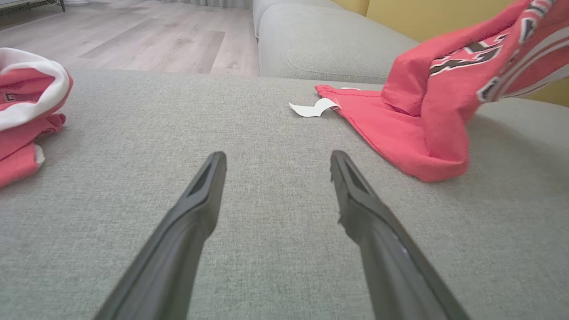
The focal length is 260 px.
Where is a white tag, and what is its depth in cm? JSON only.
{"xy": [304, 111], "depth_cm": 30.7}
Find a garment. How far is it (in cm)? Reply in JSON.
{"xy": [0, 87], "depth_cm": 21.1}
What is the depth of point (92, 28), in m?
1.930
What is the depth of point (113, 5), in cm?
278.3
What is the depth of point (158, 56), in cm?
153.8
